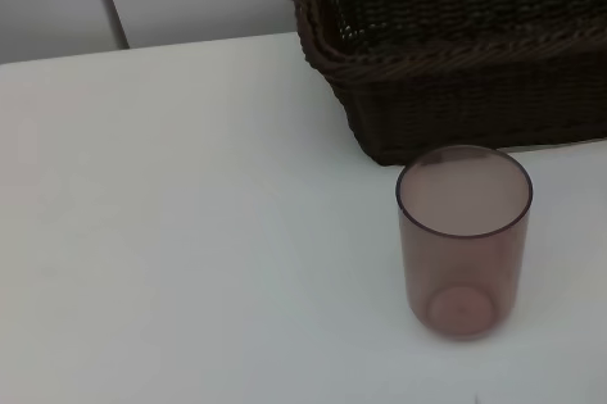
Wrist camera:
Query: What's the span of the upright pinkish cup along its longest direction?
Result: 112mm
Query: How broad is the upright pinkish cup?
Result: 64mm
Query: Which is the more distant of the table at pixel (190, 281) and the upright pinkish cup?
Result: The table
